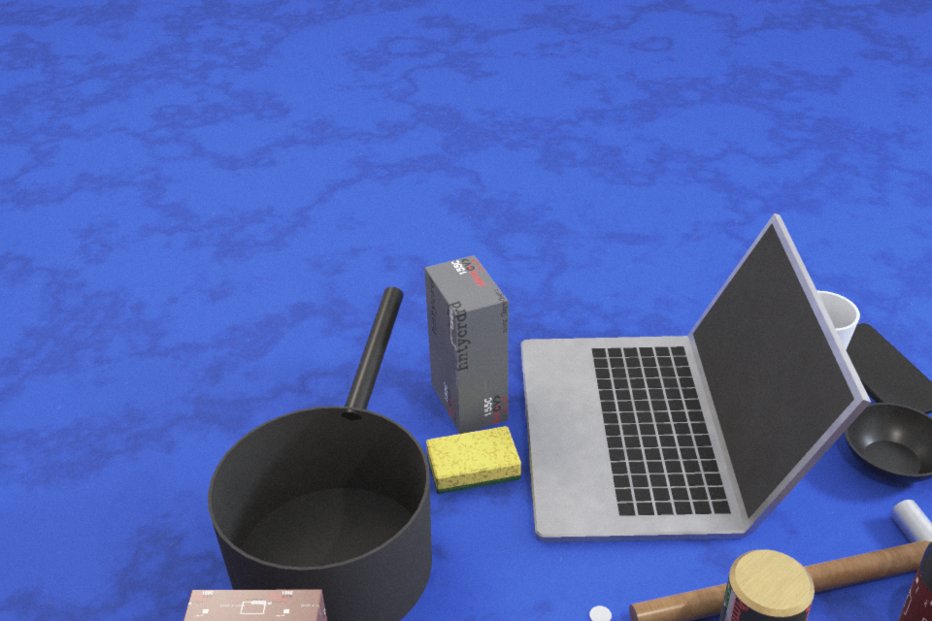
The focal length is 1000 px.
How far off is the bowl at (892, 441) from whoever took this picture?
Options: 107.8cm | 178.0cm
-> 107.8cm
Find the distance between the box at (468, 343) and the camera.
Options: 103.6cm | 57.6cm
-> 103.6cm
Find the distance between the sponge at (473, 460) and the camera.
Options: 104.1cm | 71.2cm
-> 104.1cm
i need the depth for the surface at (449, 375)
Options: 108.6cm | 54.6cm | 27.5cm | 13.8cm
-> 108.6cm
Nearer to camera: the surface at (839, 385), or the laptop at (690, 411)?
Options: the laptop at (690, 411) | the surface at (839, 385)
-> the surface at (839, 385)
Estimate how far the sponge at (473, 460) lies from the box at (468, 343) in the physical scene.
Options: 4.5cm | 7.5cm | 20.3cm | 12.3cm
-> 12.3cm
Roughly how far is the bowl at (892, 441) from the laptop at (690, 411) in the actual scene?
Options: 14.7cm | 21.6cm | 31.7cm | 10.0cm
-> 21.6cm
